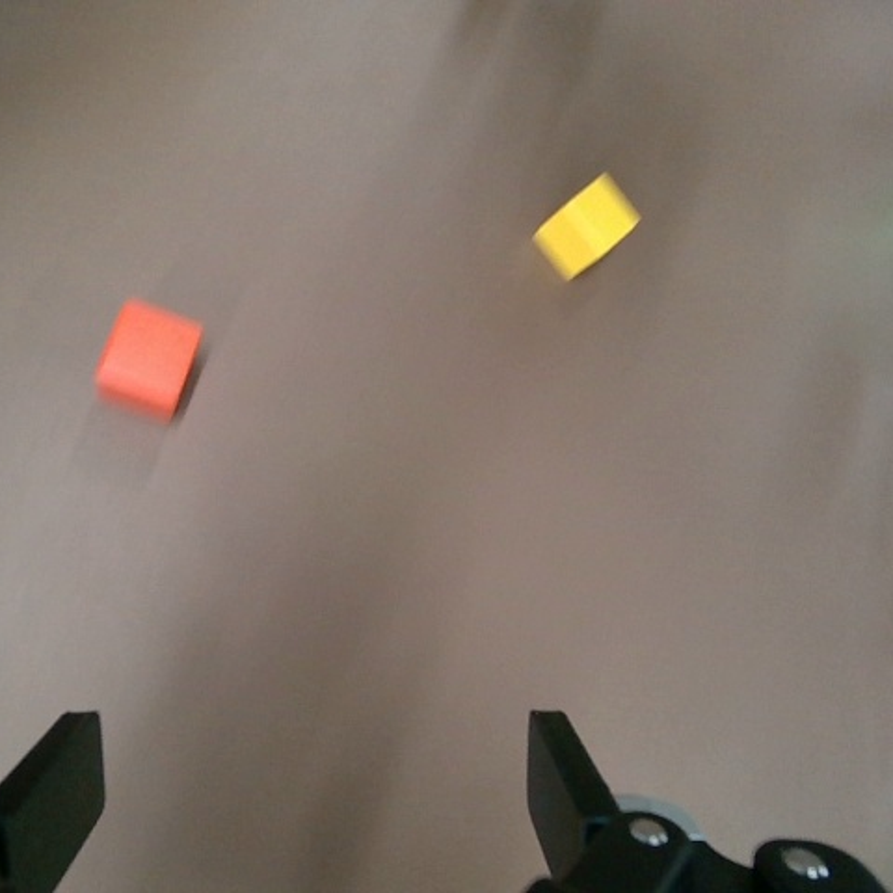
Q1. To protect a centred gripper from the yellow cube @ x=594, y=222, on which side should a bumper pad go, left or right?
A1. right

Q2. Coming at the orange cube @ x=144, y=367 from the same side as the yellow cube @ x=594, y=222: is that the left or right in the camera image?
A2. right

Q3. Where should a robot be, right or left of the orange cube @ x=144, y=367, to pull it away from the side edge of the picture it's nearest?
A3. right

